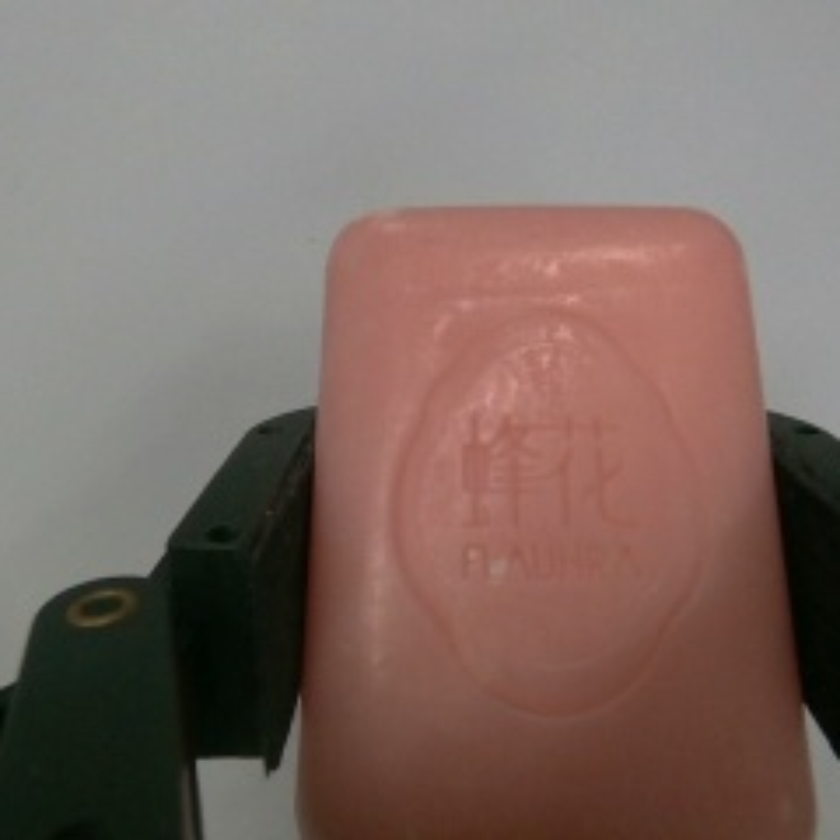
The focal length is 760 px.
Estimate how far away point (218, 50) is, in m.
0.212
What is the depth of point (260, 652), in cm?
7.1
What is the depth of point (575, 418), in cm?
8.1
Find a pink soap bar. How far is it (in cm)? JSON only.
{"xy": [554, 680], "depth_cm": 7.5}
